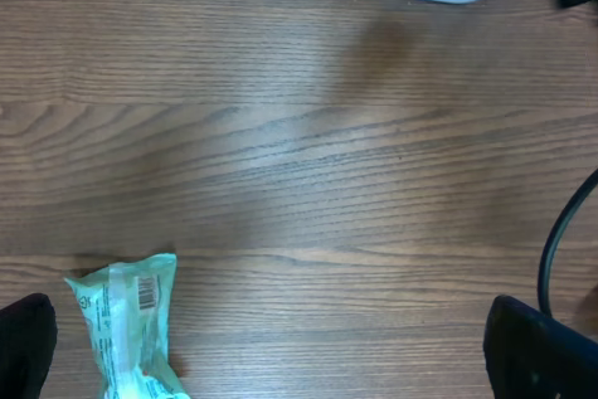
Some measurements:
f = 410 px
the green packet lateral side: Left
axial distance tip to the green packet: 166 mm
